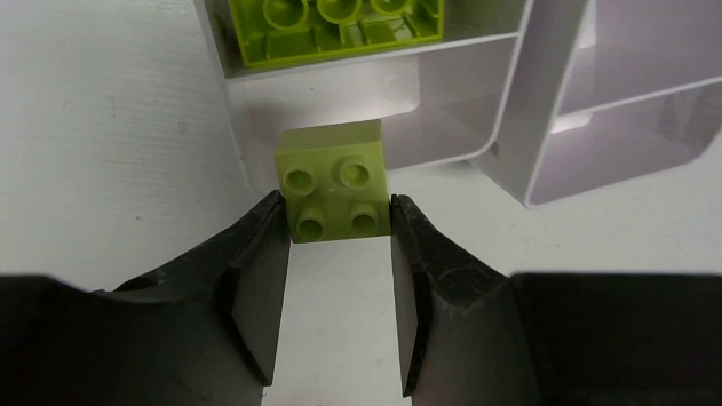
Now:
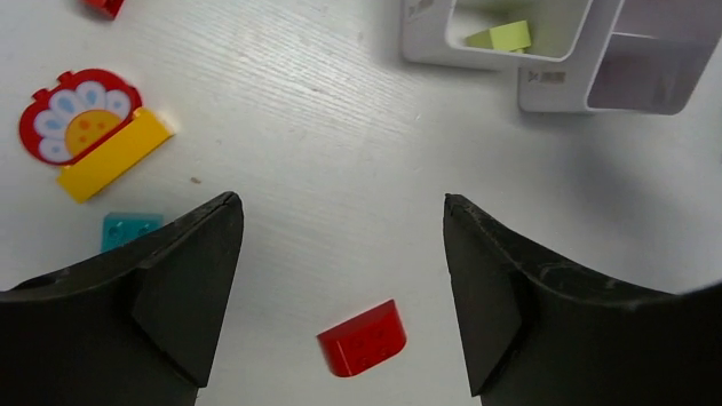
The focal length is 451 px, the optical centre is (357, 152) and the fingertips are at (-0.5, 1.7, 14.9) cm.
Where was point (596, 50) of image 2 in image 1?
[541, 120]
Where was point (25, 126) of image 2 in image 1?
out of view
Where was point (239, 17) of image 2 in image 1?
out of view
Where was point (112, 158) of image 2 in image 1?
out of view
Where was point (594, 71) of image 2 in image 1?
[540, 151]
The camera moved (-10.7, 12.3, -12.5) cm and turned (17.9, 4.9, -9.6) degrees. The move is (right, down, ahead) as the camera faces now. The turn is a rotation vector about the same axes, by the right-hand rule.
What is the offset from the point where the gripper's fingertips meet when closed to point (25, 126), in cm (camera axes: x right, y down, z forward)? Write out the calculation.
In image 1: out of view, so can't triangulate
Depth ≈ 24.1 cm
Right of the camera ≈ -18.0 cm
Down from the camera ≈ -1.4 cm
From the fingertips = (right, down, depth) - fingertips = (-18.0, -1.4, 24.1) - (-0.5, 1.7, 14.9) = (-17.5, -3.1, 9.2) cm
Would the fingertips close on that exact spot? no
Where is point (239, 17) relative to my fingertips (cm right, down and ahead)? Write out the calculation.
In image 1: out of view, so can't triangulate
Depth ≈ 30.0 cm
Right of the camera = (x - centre x) * depth / focal length = (239 - 357) * 30.0 / 451 = -7.8 cm
Down from the camera = (y - centre y) * depth / focal length = (17 - 152) * 30.0 / 451 = -9.0 cm
From the fingertips = (right, down, depth) - fingertips = (-7.8, -9.0, 30.0) - (-0.5, 1.7, 14.9) = (-7.3, -10.7, 15.1) cm
Would the fingertips close on that exact spot? no
